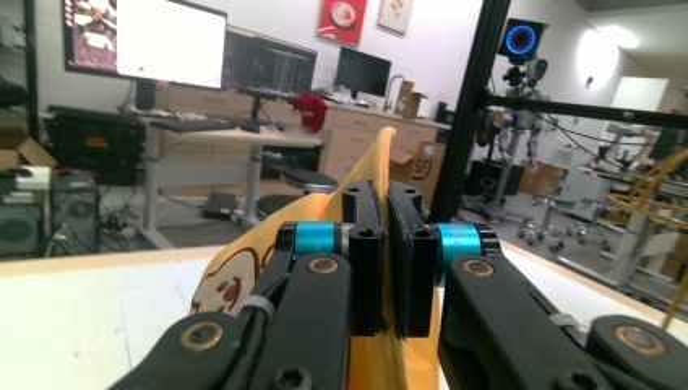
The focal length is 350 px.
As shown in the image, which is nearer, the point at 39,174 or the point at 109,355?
the point at 109,355

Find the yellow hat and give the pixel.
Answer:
(382,171)

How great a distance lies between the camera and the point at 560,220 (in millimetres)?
3754

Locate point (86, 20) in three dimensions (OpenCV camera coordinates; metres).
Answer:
(-0.981, -0.663, 1.331)

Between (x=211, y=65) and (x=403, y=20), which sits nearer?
(x=211, y=65)

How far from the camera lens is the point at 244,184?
6.979 ft

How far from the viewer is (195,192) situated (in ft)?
8.343

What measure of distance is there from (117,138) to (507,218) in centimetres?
360.3

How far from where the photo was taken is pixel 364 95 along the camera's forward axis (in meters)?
3.696

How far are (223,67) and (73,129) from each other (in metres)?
1.332

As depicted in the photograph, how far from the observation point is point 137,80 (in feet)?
4.941

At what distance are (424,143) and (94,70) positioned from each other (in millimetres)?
2582

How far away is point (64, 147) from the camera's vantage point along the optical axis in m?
2.303

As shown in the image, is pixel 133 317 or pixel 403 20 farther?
pixel 403 20

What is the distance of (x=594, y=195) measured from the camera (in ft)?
12.048

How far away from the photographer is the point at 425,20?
3981 millimetres

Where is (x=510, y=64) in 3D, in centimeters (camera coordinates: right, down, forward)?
(62.6, -49.2, 132.3)

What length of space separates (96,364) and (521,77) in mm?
1498
